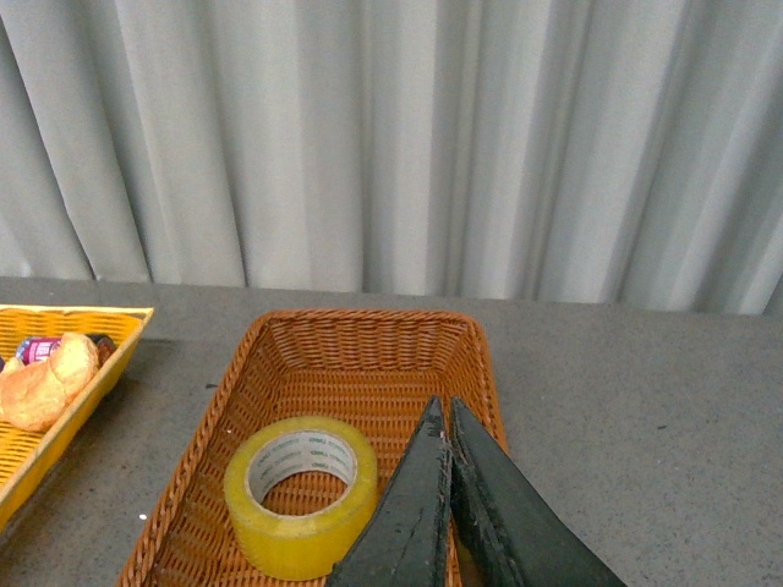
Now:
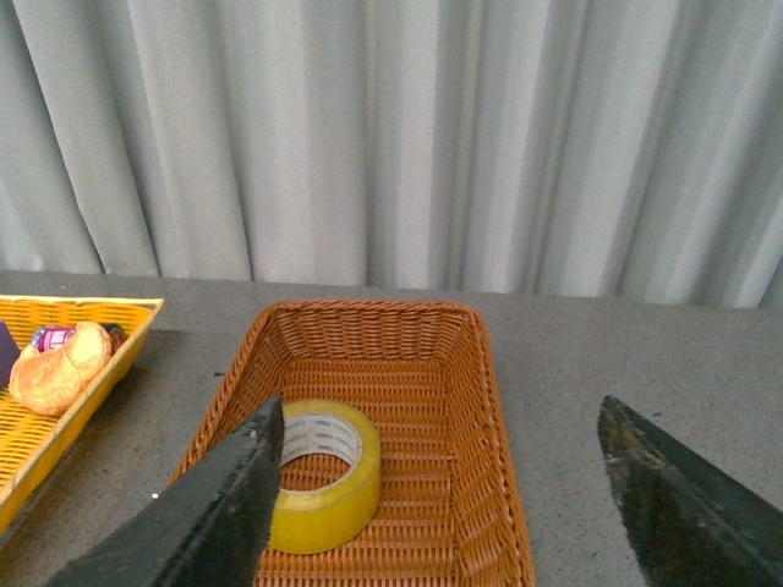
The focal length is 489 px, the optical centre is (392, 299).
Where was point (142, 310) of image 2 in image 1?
[131, 319]
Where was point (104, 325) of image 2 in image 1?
[91, 336]
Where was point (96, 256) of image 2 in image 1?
[85, 261]
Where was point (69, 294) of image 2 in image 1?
[57, 302]
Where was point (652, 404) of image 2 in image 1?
[657, 416]
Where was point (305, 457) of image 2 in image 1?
[299, 475]
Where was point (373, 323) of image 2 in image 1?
[370, 333]
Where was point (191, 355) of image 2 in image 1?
[182, 365]
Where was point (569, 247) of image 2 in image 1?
[570, 252]
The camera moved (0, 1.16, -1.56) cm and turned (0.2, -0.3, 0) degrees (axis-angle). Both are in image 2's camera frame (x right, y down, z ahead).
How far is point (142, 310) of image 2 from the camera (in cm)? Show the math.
In image 1: (131, 319)
Lens distortion: small
Without the rotation = (131, 319) rotated by (-0.2, 0.3, 0) degrees = (134, 321)
Shift in y = 321 - 310 = 11 px
Pixels from centre = 321 - 299 = 22 px
Depth = (focal length · move down - pixels from centre · move ahead) / shift = (489 · 1.16 - 22 · (-1.56)) / 11 = (567.24 - (-34.32)) / 11 = 601.56 / 11 = 54.7 cm
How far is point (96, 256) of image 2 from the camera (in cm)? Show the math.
In image 1: (85, 261)
Lens distortion: small
Without the rotation = (85, 261) rotated by (-0.2, 0.3, 0) degrees = (89, 263)
Shift in x = 89 - 96 = -7 px, too small to triangulate
Depth ≈ 73.5 cm
